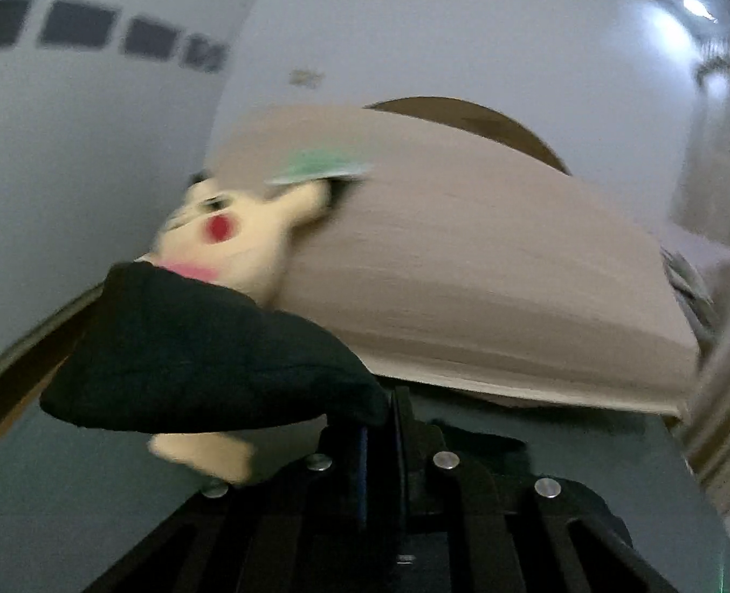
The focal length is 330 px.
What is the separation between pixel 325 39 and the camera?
4.100ft

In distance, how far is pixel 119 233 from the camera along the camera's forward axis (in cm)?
101.4

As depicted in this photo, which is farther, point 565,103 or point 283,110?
point 565,103

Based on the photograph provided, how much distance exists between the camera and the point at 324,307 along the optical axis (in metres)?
0.515

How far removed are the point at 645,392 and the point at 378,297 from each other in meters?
0.605

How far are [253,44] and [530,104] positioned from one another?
4.624ft

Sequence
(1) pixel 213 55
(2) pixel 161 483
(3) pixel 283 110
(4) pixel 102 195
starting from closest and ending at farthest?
(2) pixel 161 483, (3) pixel 283 110, (4) pixel 102 195, (1) pixel 213 55

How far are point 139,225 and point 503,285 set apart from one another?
1347 millimetres

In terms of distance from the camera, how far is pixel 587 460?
1.579 feet

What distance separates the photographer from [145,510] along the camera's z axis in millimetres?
225

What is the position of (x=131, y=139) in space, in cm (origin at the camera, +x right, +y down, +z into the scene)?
(-88.1, -60.5, 91.1)

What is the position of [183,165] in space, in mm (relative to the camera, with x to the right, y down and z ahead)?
(-837, -611, 1274)

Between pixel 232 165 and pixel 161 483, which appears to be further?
pixel 232 165

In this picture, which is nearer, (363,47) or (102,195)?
(102,195)

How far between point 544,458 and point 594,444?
0.190 metres

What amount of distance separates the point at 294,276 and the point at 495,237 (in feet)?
1.087

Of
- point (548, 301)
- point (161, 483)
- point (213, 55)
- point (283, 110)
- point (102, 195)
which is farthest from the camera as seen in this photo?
point (213, 55)

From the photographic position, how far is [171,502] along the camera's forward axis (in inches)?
9.79

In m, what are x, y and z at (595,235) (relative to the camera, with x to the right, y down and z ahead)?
(0.468, -0.130, 0.546)

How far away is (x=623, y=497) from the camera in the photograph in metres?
0.393

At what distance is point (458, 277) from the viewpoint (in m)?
0.480

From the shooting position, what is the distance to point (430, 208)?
1.696ft

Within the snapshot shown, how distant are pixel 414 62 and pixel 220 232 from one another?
1440 mm
